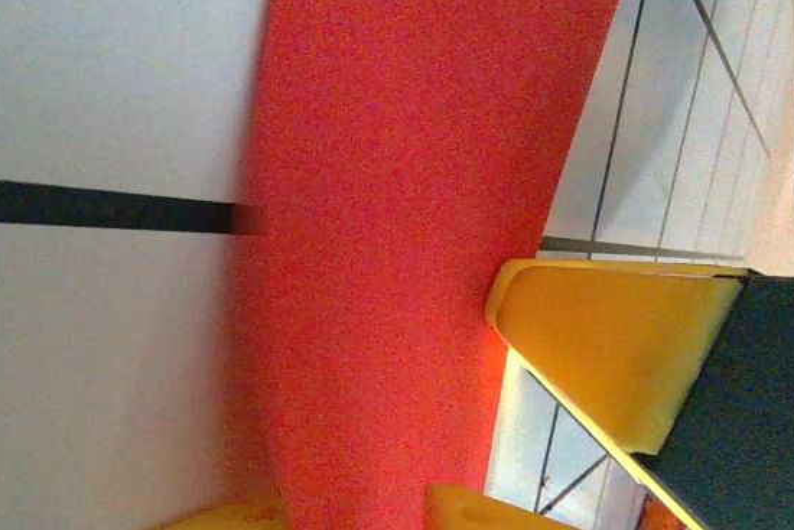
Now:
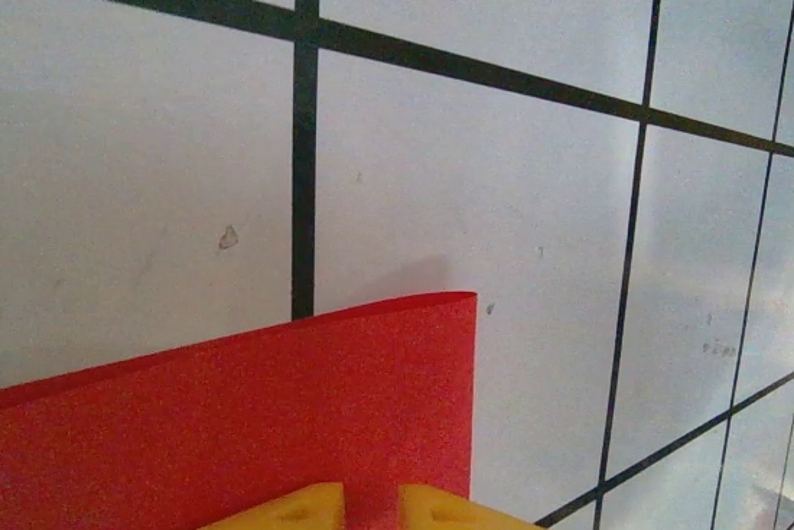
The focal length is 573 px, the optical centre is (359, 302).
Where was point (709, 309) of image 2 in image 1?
[661, 140]
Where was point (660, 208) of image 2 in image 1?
[653, 15]
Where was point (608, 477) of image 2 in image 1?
[596, 239]
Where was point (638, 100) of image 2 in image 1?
out of view
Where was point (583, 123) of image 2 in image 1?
out of view
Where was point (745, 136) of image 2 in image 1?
[699, 0]
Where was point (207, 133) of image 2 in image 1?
out of view
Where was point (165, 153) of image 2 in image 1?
out of view
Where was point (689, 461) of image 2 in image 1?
hidden
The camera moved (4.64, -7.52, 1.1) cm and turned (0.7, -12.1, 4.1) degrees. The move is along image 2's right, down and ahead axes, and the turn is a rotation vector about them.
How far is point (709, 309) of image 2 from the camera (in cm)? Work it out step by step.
In image 1: (661, 140)
Lens distortion: small
With the camera's turn undone = (661, 140) rotated by (-0.7, 12.1, -4.1) degrees = (821, 95)
Shift in y = 95 − 309 = -214 px
Pixels from centre = 95 − 302 = -207 px
Depth = (focal length × move down − pixels from centre × move ahead) ÷ shift = (573 × (-7.52) − (-207) × 1.1) ÷ (-214) = (-4308.96 − (-227.7)) ÷ (-214) = -4081.26 ÷ (-214) = 19.1 cm
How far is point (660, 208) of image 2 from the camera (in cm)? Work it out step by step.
In image 1: (653, 15)
Lens distortion: small
With the camera's turn undone = (653, 15) rotated by (-0.7, 12.1, -4.1) degrees = (799, -44)
Shift in y = -44 − 208 = -252 px
Pixels from centre = -44 − 302 = -346 px
Depth = (focal length × move down − pixels from centre × move ahead) ÷ shift = (573 × (-7.52) − (-346) × 1.1) ÷ (-252) = (-4308.96 − (-380.6)) ÷ (-252) = -3928.36 ÷ (-252) = 15.6 cm
